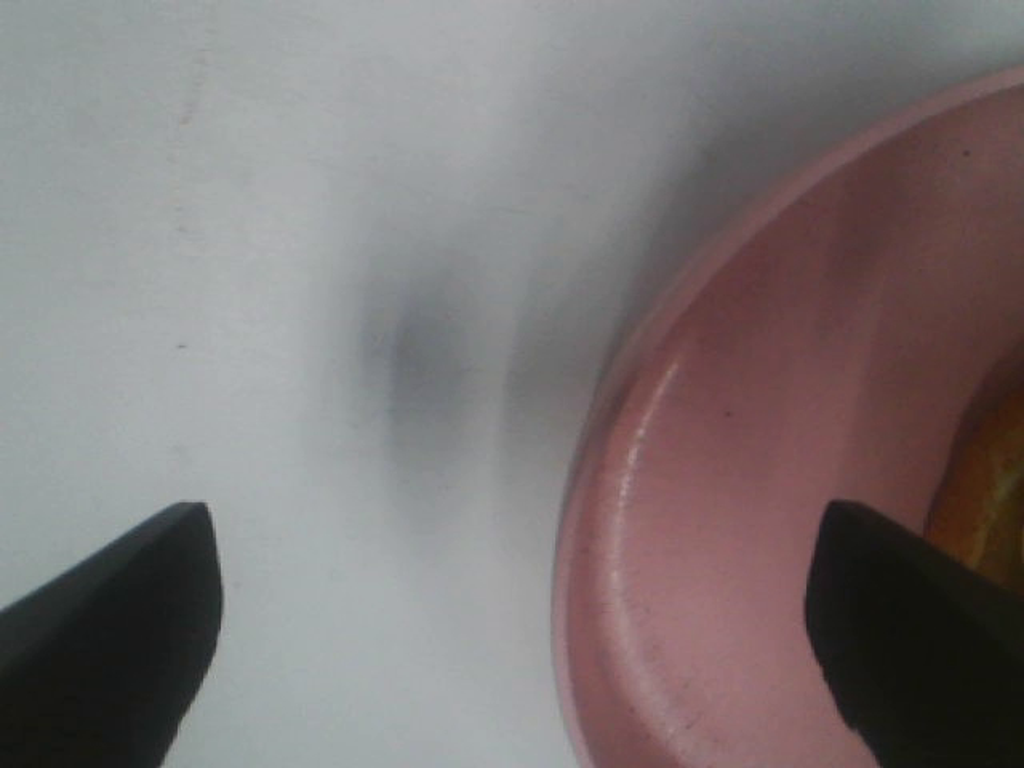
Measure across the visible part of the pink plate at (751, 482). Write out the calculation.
Actual size ≈ 8.0 cm
Edges: (625, 348), (944, 471)
Size in pixels = √((944 - 625)² + (471 - 348)²) = 342 px
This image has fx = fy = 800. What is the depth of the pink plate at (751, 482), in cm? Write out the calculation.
Depth = focal length · actual size / size in pixels = 800 · 8.0 / 342 = 18.7 cm
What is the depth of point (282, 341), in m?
0.18
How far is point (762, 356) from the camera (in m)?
0.18
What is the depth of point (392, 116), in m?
0.17
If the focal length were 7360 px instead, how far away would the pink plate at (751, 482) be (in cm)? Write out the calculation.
Depth = focal length · actual size / size in pixels = 7360 · 8.0 / 342 = 172.2 cm
